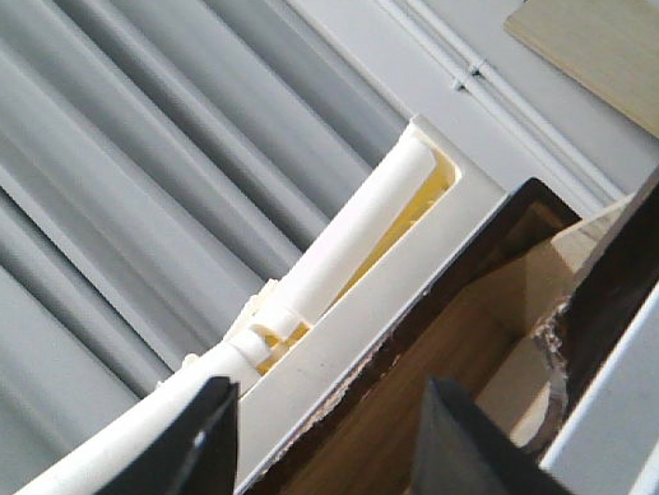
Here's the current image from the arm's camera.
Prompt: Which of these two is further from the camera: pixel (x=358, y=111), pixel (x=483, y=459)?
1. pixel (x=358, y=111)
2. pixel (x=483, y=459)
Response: 1. pixel (x=358, y=111)

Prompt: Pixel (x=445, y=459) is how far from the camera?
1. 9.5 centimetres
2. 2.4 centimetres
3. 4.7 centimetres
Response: 1. 9.5 centimetres

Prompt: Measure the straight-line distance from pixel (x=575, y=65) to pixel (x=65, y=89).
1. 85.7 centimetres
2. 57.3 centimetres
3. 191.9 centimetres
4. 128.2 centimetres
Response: 1. 85.7 centimetres

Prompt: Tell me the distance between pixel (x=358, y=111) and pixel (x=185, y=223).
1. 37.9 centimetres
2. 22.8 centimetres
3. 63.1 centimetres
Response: 1. 37.9 centimetres

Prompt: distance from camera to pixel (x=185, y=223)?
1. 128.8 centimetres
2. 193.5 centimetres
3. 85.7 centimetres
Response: 3. 85.7 centimetres

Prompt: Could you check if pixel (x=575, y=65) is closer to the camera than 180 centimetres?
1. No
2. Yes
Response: 2. Yes

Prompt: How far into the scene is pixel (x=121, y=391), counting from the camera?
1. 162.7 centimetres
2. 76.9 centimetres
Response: 2. 76.9 centimetres

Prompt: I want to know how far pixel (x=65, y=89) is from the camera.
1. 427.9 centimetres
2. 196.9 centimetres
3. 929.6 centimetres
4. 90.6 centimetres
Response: 4. 90.6 centimetres

